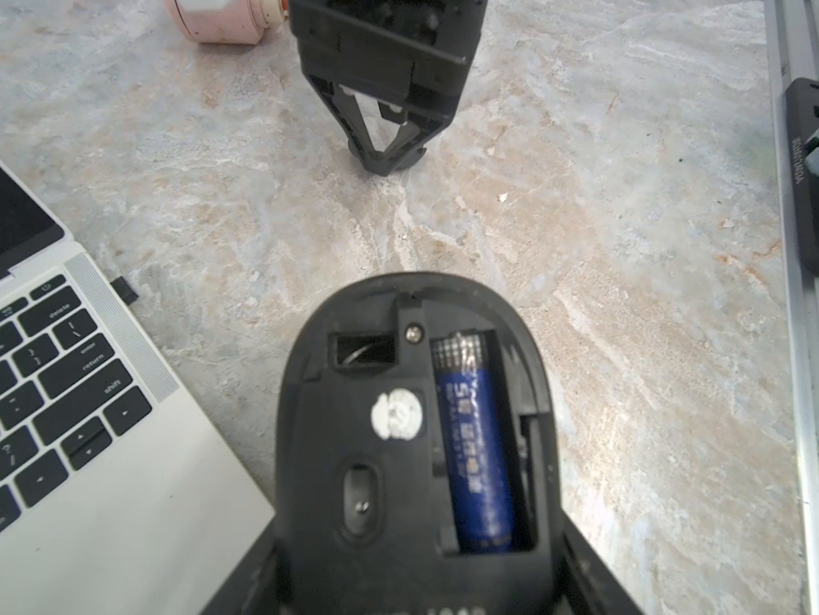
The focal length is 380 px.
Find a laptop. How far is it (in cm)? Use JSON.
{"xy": [78, 508], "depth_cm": 15.9}
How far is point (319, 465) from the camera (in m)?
0.072
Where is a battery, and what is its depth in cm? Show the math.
Position in the image: (477, 473)
Opposite edges: (445, 447), (501, 438)
Size in the image = sqrt((501 - 445)**2 + (447 - 438)**2) = 57 px
Actual size ~ 1.1 cm
Depth = focal length * actual size / size in the image = 380 * 1.1 / 57 = 7.3 cm
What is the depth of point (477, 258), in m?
0.236
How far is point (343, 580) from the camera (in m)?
0.068
